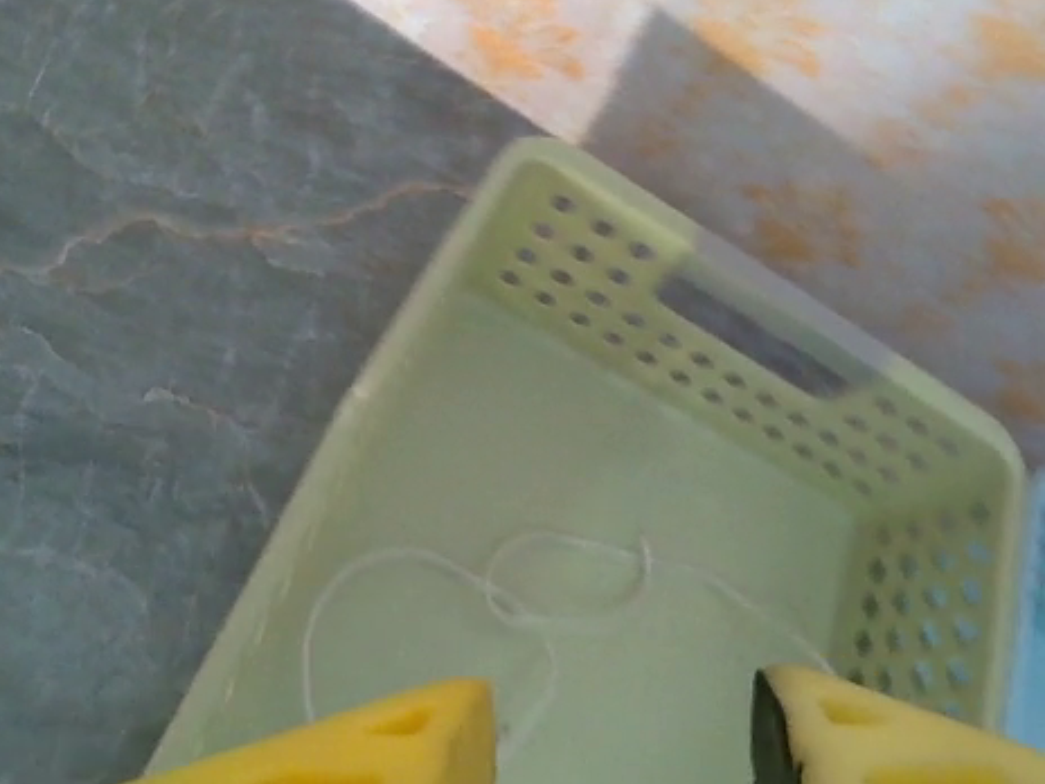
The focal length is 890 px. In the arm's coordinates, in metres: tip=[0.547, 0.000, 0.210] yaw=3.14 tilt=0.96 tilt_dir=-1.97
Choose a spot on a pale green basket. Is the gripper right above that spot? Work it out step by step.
Pale green basket: pixel (593, 375)
Spot straight below the gripper: (300, 749)
Gap right in the image ≈ 0.091 m
Gap up in the image ≈ 0.134 m
Image right, in the arm's axes = (cos(yaw), sin(yaw)) = (cos(3.14), sin(3.14)) = (-1.000, 0.002)
Image up, in the arm's axes = (-sin(yaw), cos(yaw)) = (-0.002, -1.000)
Move = gap right * image right + gap up * image up = 0.091 * (-1.000, 0.002) + 0.134 * (-0.002, -1.000) = (-0.091, -0.134) m
Goal = tip + move = (0.547, 0.000) + (-0.091, -0.134) = (0.456, -0.134) m
Distance to move = sqrt((-0.091)^2 + (-0.134)^2) = 0.162 m
Lined up (within 0.02 m)? 0.162 >= 0.02, so no
